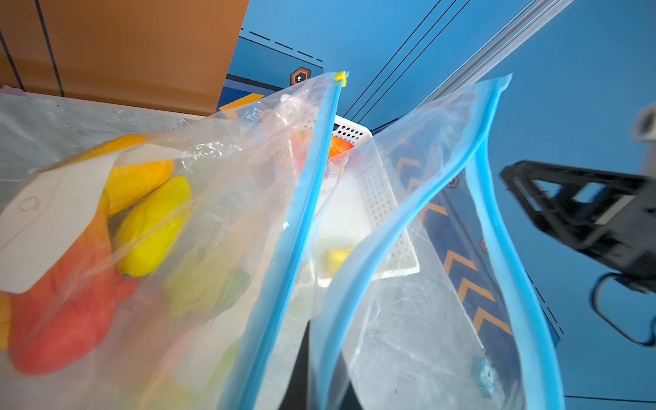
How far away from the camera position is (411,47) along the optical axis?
0.50 m

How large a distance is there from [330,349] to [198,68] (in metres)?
0.43

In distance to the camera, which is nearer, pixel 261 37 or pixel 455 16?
pixel 261 37

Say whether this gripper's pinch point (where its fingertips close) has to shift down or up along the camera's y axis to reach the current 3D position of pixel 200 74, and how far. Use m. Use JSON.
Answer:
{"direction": "up", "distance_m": 0.244}

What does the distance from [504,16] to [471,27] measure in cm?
8.4

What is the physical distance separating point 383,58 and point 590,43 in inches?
16.86

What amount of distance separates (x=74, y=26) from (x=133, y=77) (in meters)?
0.07

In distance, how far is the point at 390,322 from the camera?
1.470ft

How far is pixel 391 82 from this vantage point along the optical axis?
57.7 centimetres

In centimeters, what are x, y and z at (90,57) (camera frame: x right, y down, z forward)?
(-30.2, -17.6, 30.0)

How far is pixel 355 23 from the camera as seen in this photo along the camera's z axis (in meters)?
0.40

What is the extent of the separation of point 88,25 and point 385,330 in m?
0.60

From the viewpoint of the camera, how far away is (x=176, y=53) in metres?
0.34

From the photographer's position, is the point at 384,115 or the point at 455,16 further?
the point at 384,115

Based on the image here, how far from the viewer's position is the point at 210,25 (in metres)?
0.32

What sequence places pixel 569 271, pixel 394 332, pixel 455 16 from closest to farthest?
pixel 394 332 < pixel 455 16 < pixel 569 271

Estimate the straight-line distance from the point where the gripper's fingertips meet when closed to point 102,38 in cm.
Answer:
41.3

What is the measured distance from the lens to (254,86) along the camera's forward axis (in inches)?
17.16

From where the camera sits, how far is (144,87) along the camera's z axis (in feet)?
1.18

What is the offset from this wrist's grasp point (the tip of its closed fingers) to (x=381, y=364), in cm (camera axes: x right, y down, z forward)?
(10.5, 21.5, 30.4)

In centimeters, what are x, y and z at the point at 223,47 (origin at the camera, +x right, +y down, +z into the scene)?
(-15.0, -22.1, 35.2)

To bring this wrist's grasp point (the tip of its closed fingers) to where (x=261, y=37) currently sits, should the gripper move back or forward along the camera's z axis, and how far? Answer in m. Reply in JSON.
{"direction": "forward", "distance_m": 0.269}

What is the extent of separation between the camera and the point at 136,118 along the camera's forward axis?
35.0cm

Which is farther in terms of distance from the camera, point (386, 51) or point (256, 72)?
point (386, 51)

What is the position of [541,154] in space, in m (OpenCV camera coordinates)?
(0.525, -0.104, 0.547)

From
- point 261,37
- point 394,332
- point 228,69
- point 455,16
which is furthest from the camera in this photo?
point 455,16

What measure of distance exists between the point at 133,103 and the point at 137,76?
0.05m
